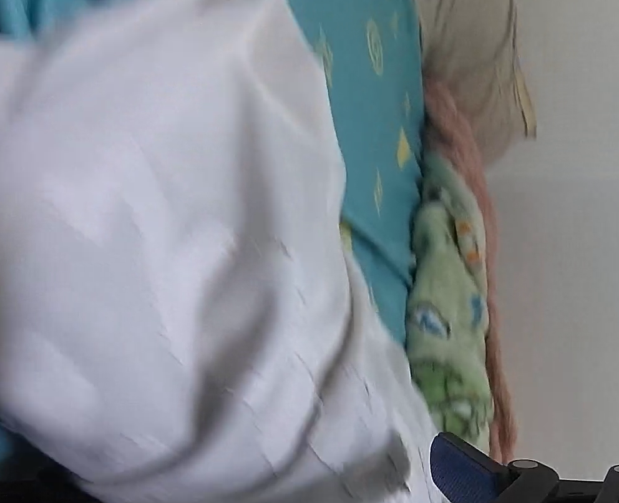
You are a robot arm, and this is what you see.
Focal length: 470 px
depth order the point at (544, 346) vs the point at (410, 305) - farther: point at (544, 346)
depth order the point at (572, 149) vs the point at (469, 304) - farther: point at (572, 149)
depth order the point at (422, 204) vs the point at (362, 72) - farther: point at (422, 204)
